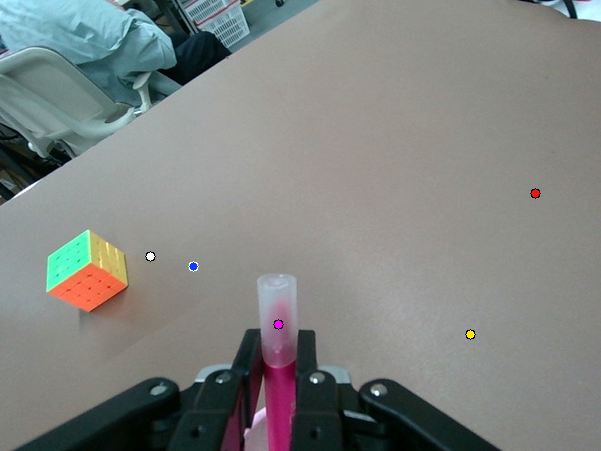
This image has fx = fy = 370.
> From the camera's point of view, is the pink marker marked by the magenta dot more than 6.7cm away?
Yes
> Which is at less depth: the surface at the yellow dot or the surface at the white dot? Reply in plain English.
The surface at the yellow dot.
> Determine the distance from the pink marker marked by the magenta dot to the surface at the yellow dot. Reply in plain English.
They're about 19.6cm apart.
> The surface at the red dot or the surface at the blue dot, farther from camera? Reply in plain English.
I think the surface at the blue dot.
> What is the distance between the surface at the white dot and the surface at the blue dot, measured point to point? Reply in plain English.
They're about 7.5cm apart.
